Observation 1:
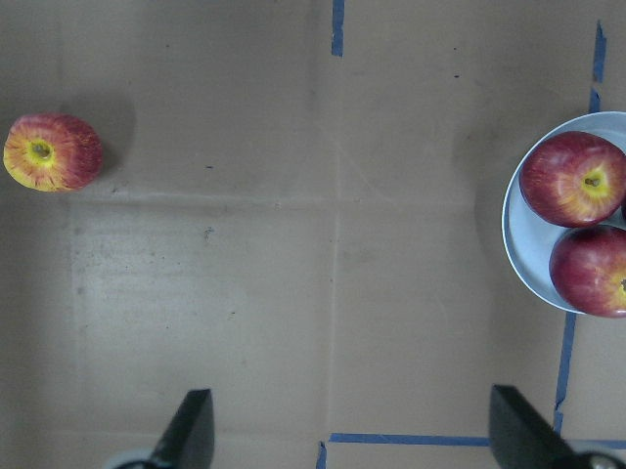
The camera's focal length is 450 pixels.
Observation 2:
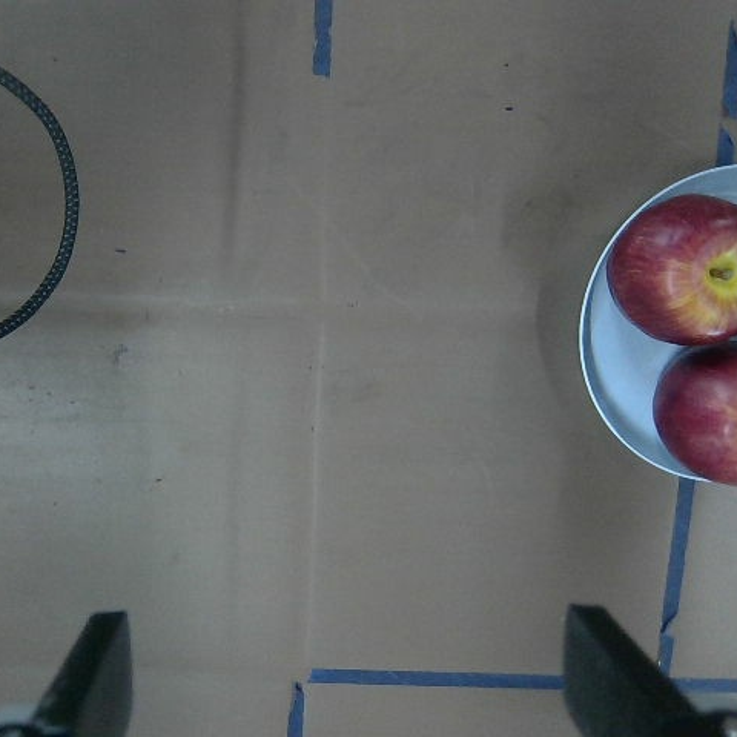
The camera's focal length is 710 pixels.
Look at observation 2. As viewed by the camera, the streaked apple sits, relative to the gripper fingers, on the right.
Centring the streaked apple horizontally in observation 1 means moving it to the right.
